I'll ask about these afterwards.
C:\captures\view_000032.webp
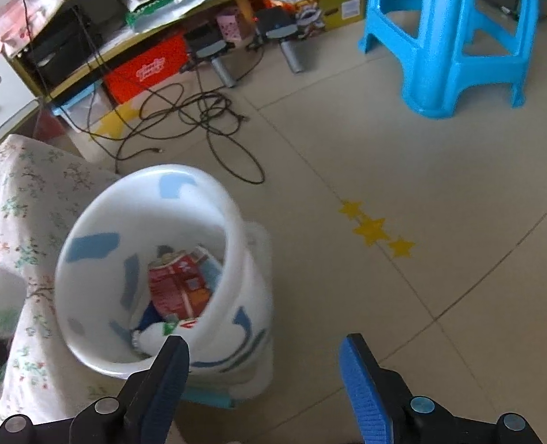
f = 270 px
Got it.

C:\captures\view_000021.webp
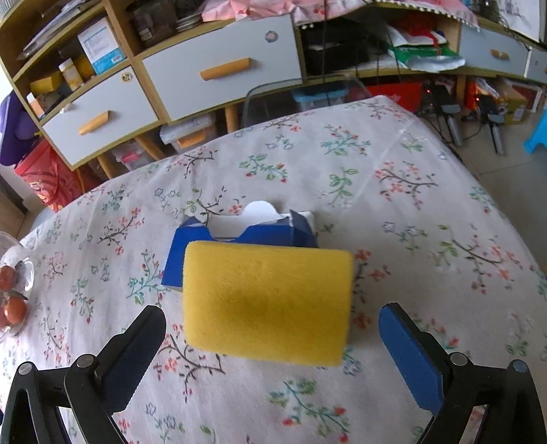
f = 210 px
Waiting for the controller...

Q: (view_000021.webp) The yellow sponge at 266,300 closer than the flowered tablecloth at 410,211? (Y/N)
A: Y
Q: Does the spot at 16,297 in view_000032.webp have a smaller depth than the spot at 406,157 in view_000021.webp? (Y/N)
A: N
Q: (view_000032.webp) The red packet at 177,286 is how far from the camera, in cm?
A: 32.8
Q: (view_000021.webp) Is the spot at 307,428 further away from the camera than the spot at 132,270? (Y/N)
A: N
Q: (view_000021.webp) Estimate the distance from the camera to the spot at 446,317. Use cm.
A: 12.2
